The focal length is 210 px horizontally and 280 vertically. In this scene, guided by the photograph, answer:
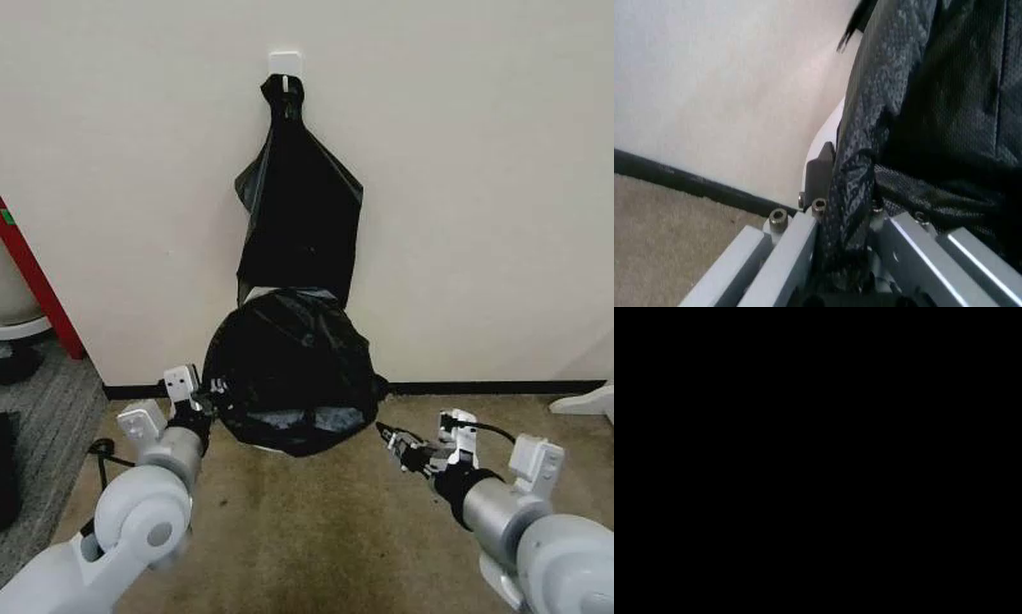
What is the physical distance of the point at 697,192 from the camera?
49.6 centimetres

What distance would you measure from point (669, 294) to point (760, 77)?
34.6cm

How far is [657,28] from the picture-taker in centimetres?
30.5

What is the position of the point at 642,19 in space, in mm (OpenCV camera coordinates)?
(-255, -147, 299)

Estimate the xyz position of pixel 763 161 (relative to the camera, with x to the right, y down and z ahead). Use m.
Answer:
(-0.116, 0.011, 0.451)

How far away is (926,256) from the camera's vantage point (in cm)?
6.8

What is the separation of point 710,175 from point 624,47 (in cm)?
23.0

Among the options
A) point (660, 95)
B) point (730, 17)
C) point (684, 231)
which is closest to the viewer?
point (730, 17)

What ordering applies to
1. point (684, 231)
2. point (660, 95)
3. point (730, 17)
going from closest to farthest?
1. point (730, 17)
2. point (660, 95)
3. point (684, 231)

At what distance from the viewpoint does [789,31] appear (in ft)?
1.004

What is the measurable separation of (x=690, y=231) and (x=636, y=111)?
0.687ft

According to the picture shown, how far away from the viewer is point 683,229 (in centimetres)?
45.0

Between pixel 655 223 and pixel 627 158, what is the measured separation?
0.410 feet

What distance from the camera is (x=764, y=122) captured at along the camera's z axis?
1.301 ft

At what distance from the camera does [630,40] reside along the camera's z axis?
31.6 cm

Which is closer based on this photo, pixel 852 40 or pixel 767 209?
pixel 852 40

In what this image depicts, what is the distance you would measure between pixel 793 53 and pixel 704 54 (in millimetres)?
140

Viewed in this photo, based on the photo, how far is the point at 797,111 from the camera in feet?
1.264

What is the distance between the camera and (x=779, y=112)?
385mm

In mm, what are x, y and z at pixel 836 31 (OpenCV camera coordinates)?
(31, -140, 313)

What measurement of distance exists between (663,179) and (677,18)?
301mm

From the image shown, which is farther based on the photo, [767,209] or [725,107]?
[767,209]

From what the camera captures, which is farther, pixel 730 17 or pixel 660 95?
pixel 660 95
